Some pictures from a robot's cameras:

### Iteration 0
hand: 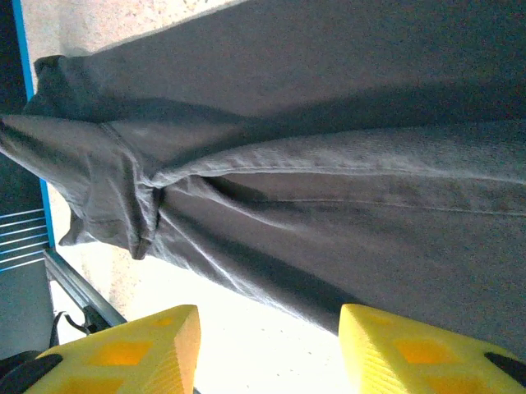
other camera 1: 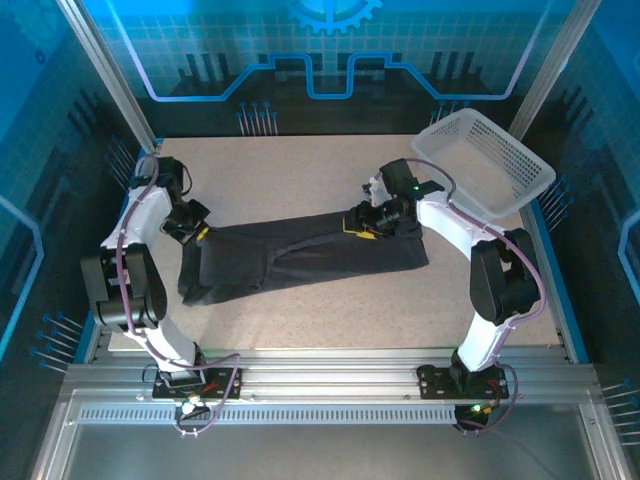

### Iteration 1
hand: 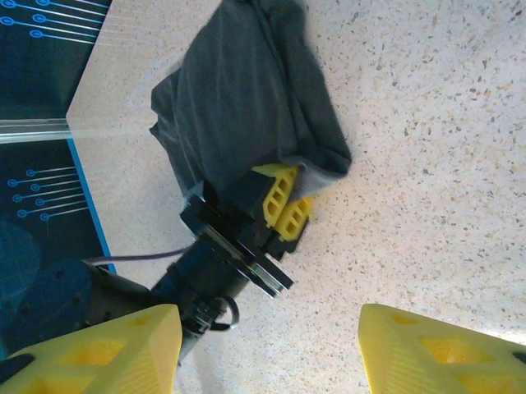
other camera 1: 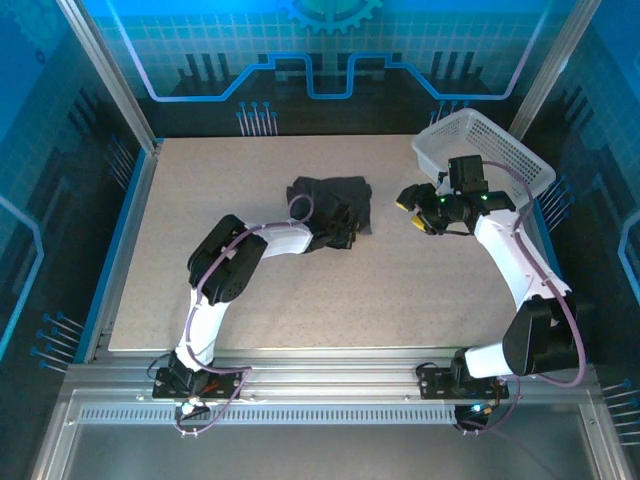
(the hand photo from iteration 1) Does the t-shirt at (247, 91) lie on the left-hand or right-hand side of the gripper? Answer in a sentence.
To center on the t-shirt at (247, 91), the arm must translate left.
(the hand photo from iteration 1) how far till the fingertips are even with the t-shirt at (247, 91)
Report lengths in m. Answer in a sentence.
The forward distance from the fingertips along the approach axis to the t-shirt at (247, 91) is 0.245m.
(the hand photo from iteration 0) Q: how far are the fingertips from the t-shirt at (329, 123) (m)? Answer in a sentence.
From the end effector fingertips to the t-shirt at (329, 123) it is 0.128m.
